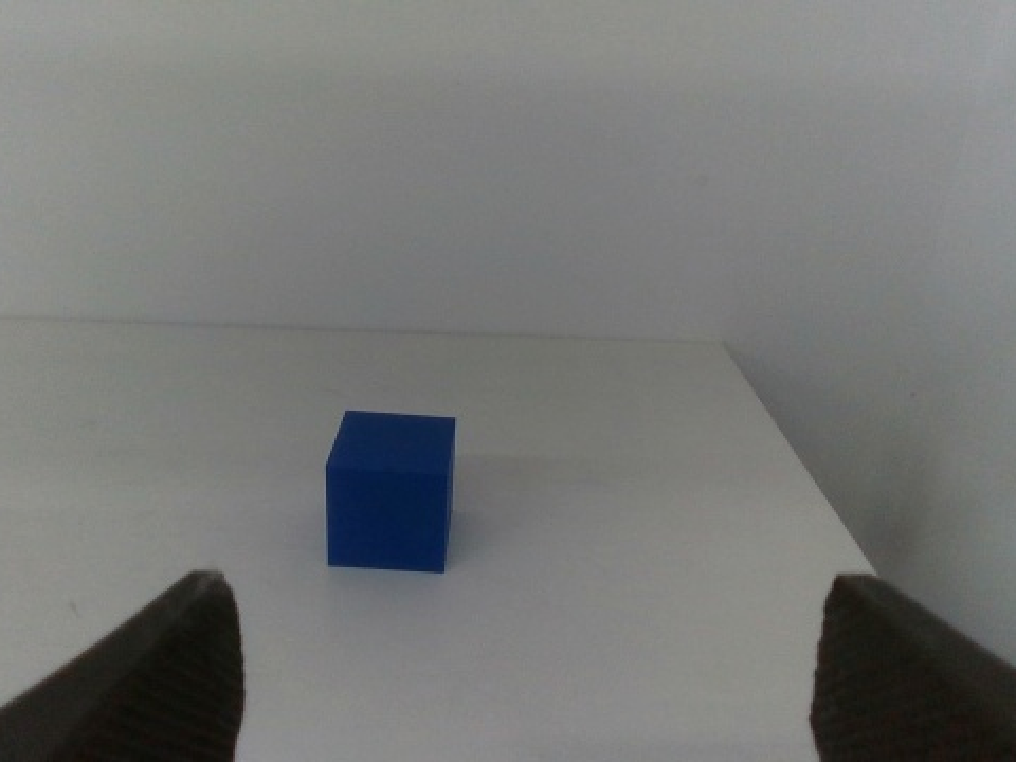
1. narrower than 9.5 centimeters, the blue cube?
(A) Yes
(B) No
(A)
